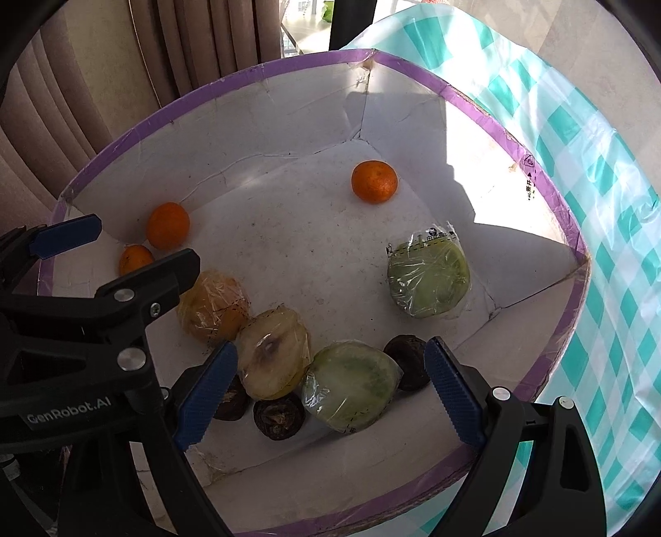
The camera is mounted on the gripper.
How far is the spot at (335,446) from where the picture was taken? 13.5 cm.
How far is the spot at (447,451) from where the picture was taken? 7.4 cm.
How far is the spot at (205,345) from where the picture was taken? 18.4 cm.
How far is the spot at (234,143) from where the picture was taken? 19.9 cm.
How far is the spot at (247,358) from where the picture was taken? 15.9 cm.
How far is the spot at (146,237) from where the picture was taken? 21.4 cm.
